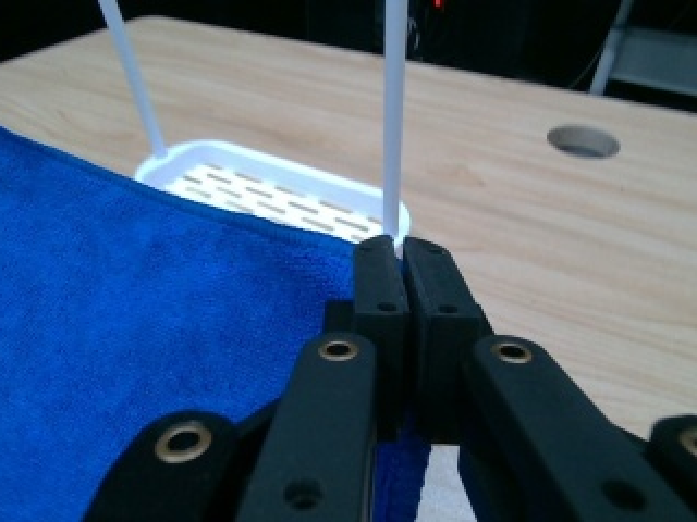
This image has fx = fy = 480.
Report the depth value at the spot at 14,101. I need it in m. 0.419
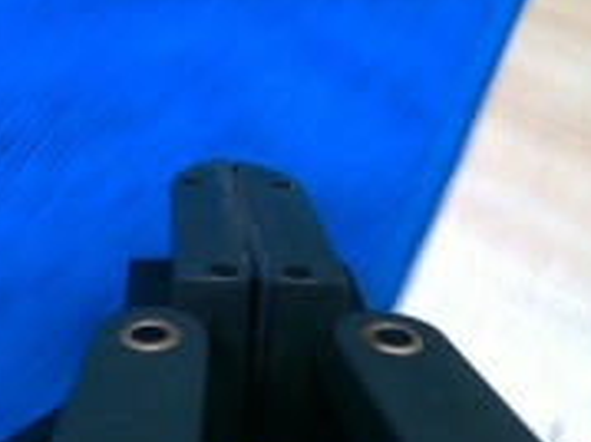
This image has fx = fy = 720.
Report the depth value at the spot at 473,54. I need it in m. 0.180
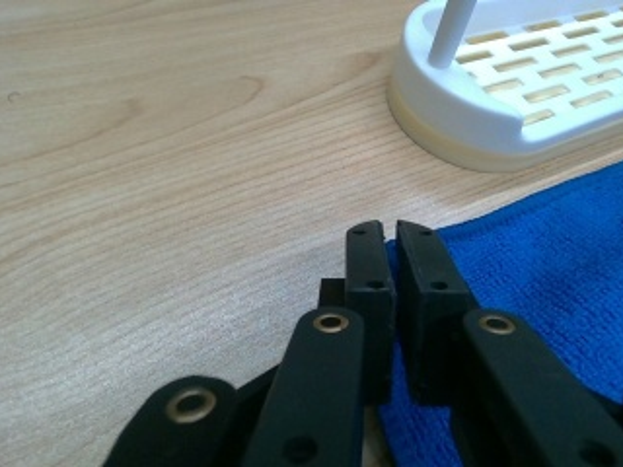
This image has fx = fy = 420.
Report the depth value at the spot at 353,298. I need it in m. 0.076
